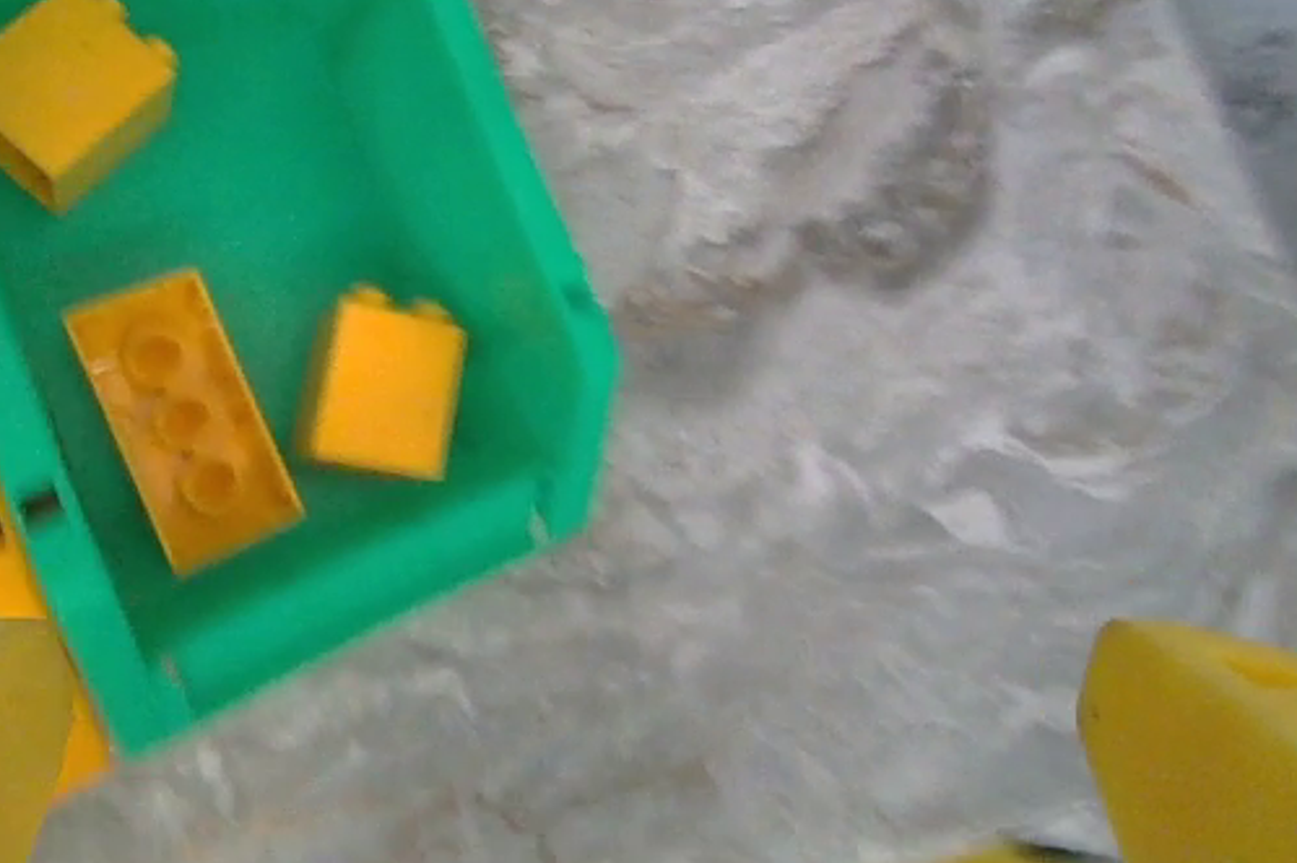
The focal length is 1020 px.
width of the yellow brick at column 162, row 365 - 1.2 inches
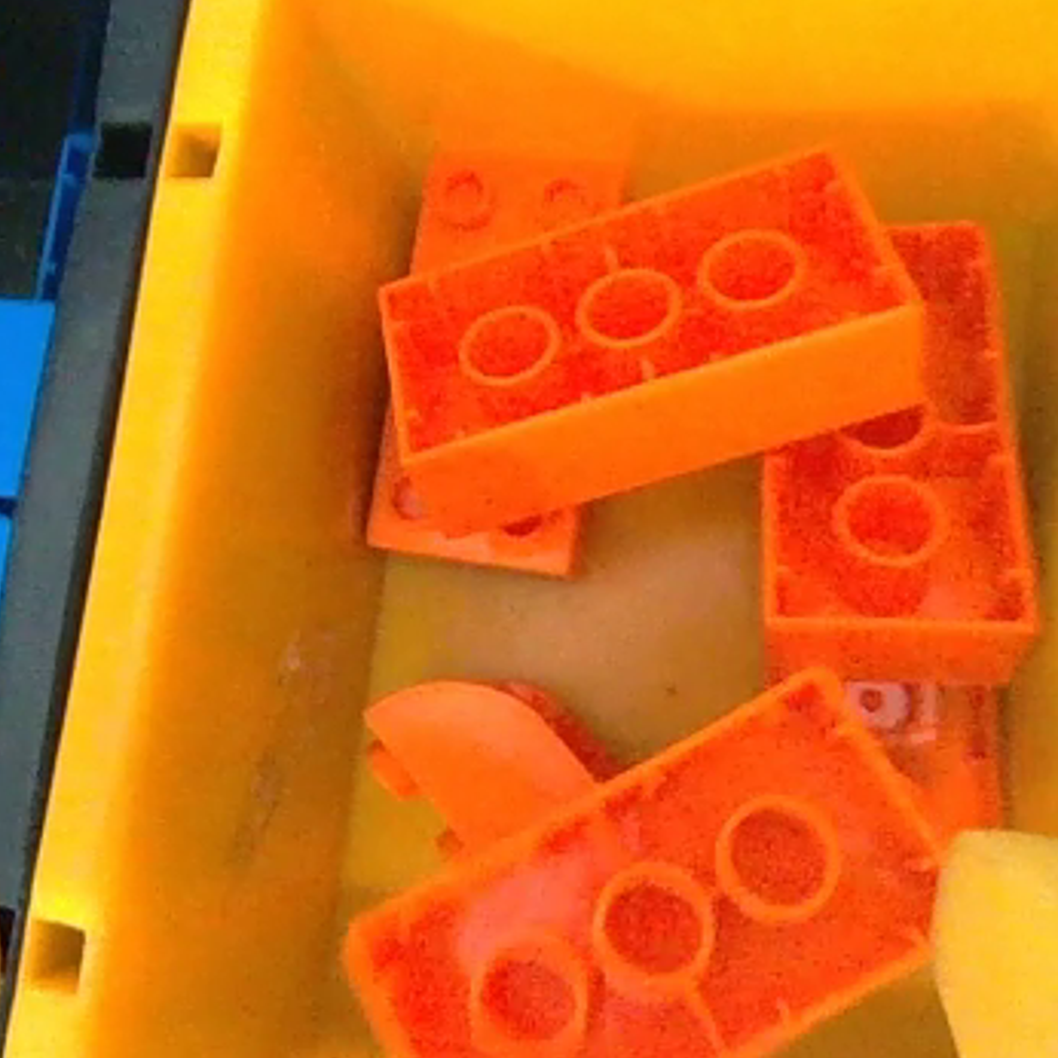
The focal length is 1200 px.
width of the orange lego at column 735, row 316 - 1.3 inches
